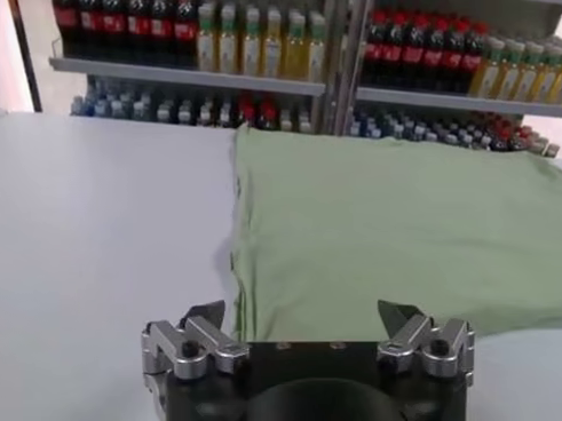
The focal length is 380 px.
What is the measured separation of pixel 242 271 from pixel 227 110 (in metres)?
1.133

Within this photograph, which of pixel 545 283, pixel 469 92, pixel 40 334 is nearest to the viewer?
pixel 40 334

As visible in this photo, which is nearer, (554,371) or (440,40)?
(554,371)

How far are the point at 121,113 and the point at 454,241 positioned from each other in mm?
1196

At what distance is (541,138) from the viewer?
4.972 ft

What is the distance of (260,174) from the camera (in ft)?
1.634

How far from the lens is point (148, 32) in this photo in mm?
1176

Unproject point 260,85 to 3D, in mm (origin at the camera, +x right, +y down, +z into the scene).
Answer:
(-68, -414, 1258)

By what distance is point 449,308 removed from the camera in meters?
0.307

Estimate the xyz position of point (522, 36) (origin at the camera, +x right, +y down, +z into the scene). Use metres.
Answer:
(0.950, -0.685, 1.486)

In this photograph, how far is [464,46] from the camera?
1.276 meters

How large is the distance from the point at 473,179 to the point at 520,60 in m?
1.026

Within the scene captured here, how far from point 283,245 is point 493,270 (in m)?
0.205

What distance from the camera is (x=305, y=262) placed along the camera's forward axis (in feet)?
1.146

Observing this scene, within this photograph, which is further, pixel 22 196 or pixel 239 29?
pixel 239 29

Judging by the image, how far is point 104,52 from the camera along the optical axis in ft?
3.956

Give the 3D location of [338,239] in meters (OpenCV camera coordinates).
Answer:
(0.058, 0.030, 0.386)

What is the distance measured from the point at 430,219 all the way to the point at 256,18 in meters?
0.998

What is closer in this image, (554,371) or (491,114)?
(554,371)

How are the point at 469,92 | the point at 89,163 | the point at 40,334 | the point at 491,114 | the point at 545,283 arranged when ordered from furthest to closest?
the point at 491,114 > the point at 469,92 > the point at 89,163 > the point at 545,283 > the point at 40,334

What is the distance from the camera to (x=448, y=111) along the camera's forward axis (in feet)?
5.289

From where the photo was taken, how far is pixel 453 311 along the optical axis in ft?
0.992

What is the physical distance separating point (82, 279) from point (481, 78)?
1432 millimetres
